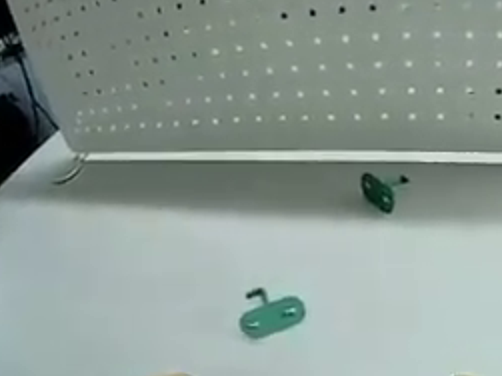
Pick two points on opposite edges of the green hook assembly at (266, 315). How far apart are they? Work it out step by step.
Real size ≈ 3.5 cm
Endpoints: (248, 311), (299, 323)
Size in pixels = √((299 − 248)² + (323 − 311)²) = 52 px
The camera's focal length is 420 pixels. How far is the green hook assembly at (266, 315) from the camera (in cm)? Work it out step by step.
Distance = focal length × real size / size in pixels = 420 × 3.5 / 52 = 28.3 cm
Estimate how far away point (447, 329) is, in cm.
25.6
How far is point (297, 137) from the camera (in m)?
0.425
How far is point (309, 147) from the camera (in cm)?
42.9
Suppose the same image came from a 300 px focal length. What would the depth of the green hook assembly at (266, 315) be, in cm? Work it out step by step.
Distance = focal length × real size / size in pixels = 300 × 3.5 / 52 = 20.2 cm
